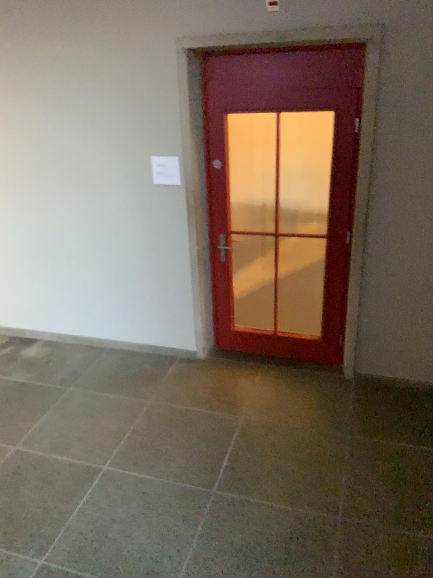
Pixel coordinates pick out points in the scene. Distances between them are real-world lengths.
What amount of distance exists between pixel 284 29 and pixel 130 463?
113 inches

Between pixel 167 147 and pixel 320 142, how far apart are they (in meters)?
1.09

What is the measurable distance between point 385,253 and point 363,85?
1103mm

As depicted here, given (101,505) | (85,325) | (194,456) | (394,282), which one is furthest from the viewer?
(85,325)

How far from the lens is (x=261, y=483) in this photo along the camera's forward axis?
114 inches

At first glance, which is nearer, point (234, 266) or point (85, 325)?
point (234, 266)

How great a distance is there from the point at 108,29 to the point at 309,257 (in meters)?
2.15

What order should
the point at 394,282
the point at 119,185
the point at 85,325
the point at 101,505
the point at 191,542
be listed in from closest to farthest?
the point at 191,542
the point at 101,505
the point at 394,282
the point at 119,185
the point at 85,325

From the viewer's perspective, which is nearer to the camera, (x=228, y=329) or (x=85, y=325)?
(x=228, y=329)

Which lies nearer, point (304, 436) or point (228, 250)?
point (304, 436)

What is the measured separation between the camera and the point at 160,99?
338 centimetres

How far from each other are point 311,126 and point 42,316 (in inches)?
116

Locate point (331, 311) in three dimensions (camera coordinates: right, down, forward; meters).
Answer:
(0.91, 0.23, 3.80)

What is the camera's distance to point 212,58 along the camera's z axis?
10.9 ft

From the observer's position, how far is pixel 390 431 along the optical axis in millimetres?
3252

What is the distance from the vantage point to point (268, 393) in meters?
3.70

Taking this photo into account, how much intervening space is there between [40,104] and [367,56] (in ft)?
7.79

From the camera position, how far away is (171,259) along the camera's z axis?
3.88 metres

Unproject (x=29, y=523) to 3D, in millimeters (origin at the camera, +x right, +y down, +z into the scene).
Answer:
(-1037, 1341, 2691)

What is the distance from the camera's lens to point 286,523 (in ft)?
8.62

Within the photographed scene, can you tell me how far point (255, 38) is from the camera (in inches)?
120

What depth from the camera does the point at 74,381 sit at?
392 centimetres

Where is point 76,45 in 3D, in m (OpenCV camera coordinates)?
(-0.98, -1.67, 3.40)
